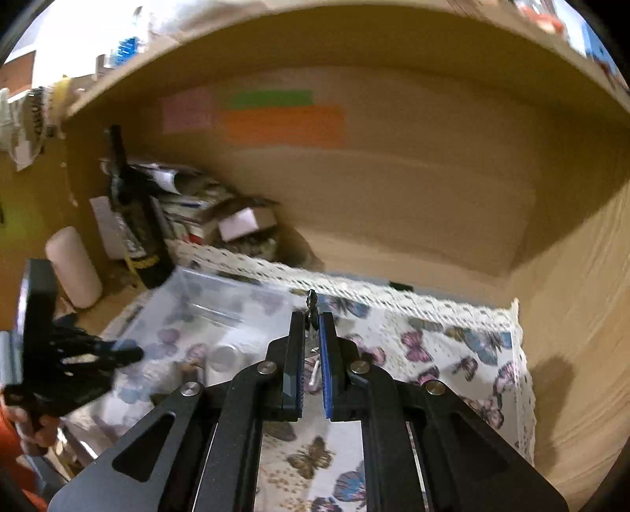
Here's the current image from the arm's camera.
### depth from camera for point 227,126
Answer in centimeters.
35.8

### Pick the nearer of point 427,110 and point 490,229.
point 427,110

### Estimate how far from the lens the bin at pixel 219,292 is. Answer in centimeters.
29.7

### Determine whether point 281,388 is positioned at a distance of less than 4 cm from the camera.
No

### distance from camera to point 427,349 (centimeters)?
27.7

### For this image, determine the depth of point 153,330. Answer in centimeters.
27.4

